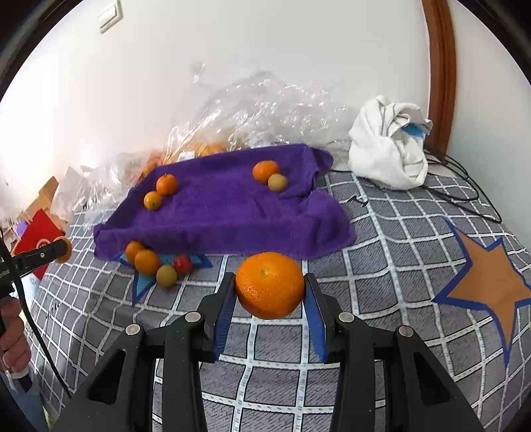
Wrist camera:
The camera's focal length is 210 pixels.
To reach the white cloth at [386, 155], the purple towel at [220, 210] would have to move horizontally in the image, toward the right.
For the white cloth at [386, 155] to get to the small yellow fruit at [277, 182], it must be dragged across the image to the left.
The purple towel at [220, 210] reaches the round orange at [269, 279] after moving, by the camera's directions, 7.0 cm to the right, 4.9 cm down and 18.0 cm back.
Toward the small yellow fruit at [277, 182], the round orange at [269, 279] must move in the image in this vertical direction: up.
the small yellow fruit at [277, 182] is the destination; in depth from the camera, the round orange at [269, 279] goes farther
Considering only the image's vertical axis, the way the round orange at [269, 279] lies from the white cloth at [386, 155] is down.
